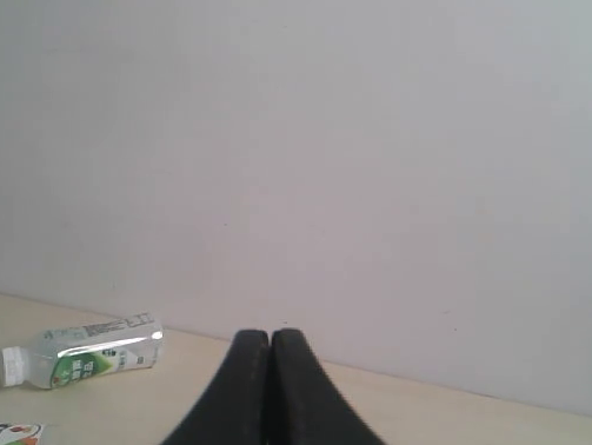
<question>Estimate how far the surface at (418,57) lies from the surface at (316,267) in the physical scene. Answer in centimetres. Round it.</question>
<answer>28 centimetres</answer>
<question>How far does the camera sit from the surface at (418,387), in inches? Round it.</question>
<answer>29 inches</answer>
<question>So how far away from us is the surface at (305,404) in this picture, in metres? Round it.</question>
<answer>0.09 metres</answer>
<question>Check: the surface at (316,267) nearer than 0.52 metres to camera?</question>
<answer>no</answer>
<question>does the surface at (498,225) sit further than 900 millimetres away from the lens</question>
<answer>no</answer>
